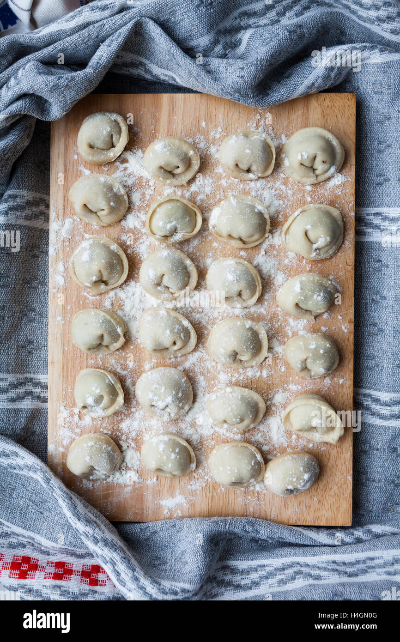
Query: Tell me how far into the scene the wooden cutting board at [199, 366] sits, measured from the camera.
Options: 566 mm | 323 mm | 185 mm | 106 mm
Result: 566 mm
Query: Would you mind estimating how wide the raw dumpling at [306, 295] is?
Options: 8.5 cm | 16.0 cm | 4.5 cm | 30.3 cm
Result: 4.5 cm
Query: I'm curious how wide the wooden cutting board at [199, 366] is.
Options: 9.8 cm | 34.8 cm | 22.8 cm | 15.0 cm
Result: 22.8 cm
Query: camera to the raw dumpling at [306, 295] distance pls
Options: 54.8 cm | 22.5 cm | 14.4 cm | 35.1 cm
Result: 54.8 cm
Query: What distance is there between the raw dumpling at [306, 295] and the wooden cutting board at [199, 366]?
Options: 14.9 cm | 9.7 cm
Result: 9.7 cm
